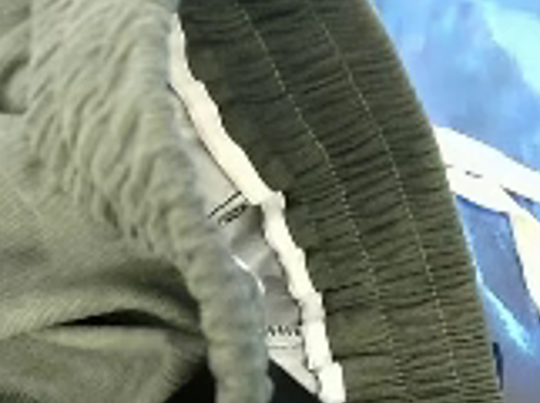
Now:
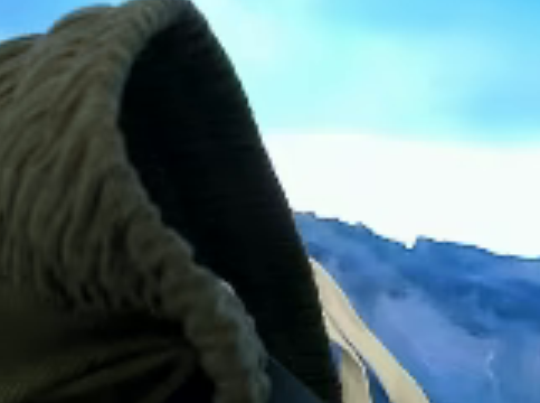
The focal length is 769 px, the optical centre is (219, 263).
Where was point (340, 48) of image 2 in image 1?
out of view
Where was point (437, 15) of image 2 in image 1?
out of view
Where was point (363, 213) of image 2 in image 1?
out of view
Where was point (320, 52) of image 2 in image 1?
out of view
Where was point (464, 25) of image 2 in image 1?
out of view
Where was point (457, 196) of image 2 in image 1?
out of view
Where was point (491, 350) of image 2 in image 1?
out of view
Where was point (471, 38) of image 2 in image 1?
out of view
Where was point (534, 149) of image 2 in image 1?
out of view
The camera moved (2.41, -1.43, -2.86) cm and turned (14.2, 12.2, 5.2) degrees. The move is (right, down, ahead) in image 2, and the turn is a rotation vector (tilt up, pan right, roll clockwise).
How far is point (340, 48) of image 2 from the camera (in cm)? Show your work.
Same point in image 1: out of view, so can't triangulate
Estimated depth ≈ 38.3 cm
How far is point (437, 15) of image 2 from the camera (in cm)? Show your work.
Same point in image 1: out of view, so can't triangulate
Estimated depth ≈ 38.6 cm
